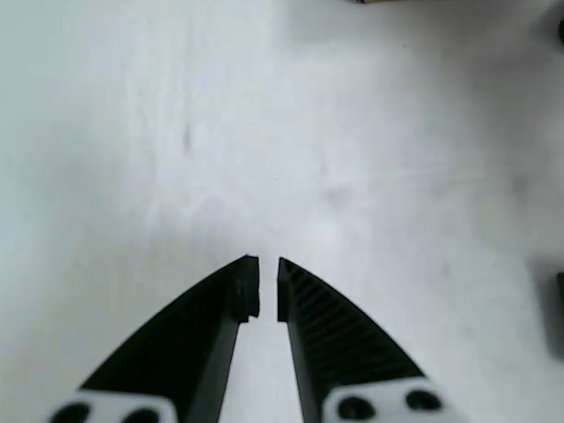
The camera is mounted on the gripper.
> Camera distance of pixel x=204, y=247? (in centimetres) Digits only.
18.2
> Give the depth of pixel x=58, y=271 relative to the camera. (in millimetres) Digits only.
190
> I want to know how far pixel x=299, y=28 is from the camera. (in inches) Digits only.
8.0
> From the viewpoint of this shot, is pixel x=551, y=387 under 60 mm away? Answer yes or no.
no
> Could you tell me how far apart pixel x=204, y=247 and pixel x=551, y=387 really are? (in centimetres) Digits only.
14.3
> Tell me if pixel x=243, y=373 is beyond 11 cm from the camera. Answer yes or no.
yes
